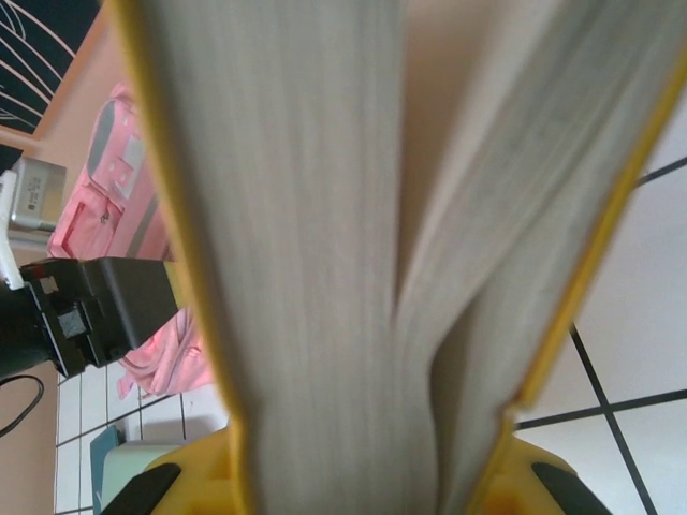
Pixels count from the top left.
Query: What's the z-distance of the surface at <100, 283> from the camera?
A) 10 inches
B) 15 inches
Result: A
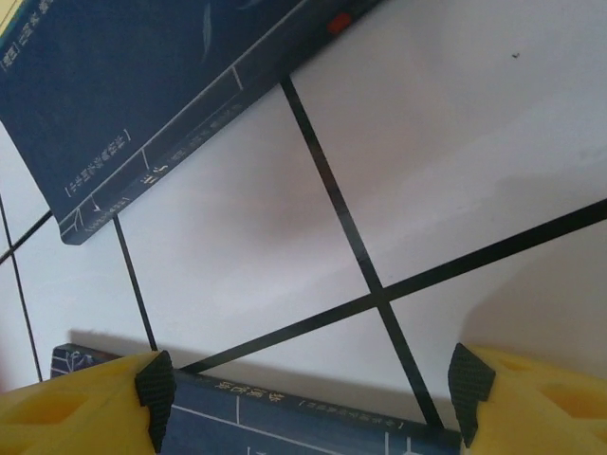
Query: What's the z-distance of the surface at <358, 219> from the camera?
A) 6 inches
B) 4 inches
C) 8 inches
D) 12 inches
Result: B
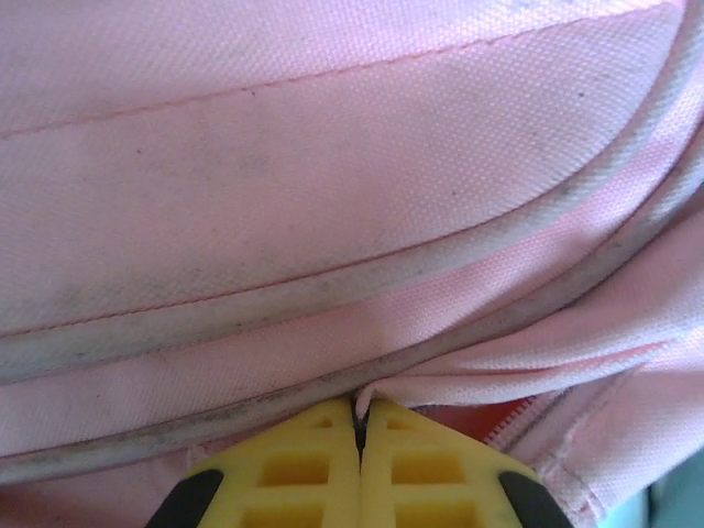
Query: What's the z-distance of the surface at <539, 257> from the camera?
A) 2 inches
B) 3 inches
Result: B
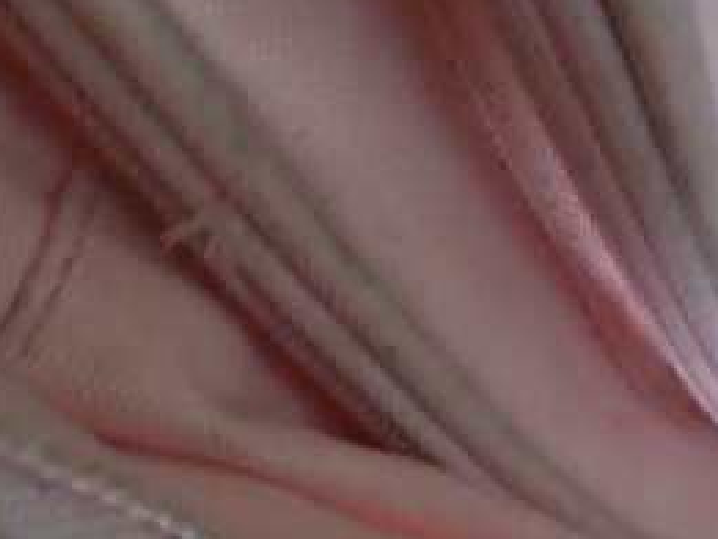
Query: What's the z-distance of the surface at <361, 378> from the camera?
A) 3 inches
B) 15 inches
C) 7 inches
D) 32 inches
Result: A
